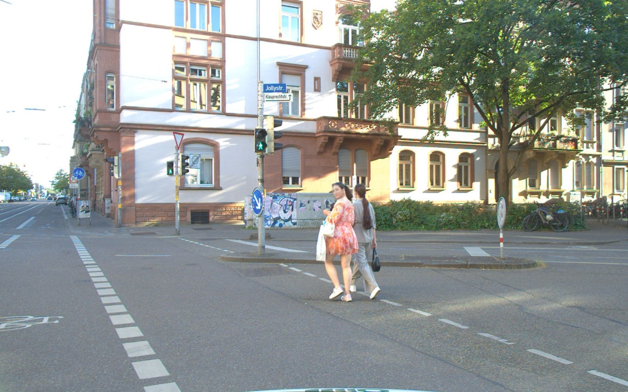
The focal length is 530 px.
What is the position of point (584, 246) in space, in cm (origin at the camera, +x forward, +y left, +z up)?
(1741, -873, -169)

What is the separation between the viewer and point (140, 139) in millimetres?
26404

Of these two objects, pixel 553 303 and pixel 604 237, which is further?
pixel 604 237

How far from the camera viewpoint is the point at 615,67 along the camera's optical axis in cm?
2159

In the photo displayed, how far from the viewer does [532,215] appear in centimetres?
2229

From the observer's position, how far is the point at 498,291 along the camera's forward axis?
28.6 ft

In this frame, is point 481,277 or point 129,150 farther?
point 129,150

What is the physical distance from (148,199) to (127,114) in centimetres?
415

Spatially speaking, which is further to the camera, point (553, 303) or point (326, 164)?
point (326, 164)

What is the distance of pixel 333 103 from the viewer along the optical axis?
31.0m

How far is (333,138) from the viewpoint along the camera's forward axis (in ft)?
101

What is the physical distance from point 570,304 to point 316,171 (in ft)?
76.2

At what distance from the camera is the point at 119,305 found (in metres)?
7.41

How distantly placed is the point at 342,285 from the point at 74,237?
52.5 feet

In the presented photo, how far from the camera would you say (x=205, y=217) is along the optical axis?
27.8 m

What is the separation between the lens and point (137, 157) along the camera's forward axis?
26332mm

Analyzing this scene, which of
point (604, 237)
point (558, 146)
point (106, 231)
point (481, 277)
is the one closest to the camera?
point (481, 277)

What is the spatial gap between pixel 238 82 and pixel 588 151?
92.4ft

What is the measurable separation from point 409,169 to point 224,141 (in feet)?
41.0

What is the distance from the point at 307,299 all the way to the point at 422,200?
22087mm

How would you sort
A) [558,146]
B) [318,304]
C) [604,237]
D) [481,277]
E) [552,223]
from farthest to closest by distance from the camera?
[558,146] → [552,223] → [604,237] → [481,277] → [318,304]

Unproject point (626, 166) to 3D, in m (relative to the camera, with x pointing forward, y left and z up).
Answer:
(42.95, -24.97, 2.04)

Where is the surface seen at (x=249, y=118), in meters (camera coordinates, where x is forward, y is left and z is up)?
(28.89, 3.83, 3.86)
